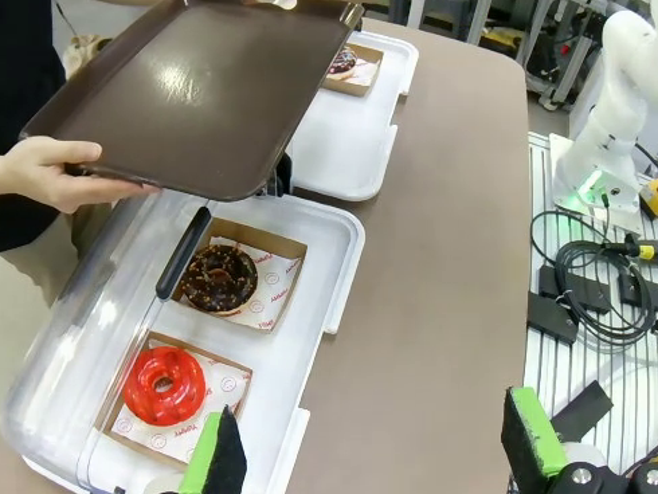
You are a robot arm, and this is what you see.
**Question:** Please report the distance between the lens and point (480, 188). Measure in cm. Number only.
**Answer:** 75.3

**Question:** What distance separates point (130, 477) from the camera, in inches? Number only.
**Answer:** 17.8

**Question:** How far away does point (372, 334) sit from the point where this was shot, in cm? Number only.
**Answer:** 59.0

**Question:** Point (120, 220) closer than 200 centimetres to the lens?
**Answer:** yes

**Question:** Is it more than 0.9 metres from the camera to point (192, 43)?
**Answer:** no

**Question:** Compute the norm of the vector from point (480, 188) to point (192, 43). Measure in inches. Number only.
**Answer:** 19.1

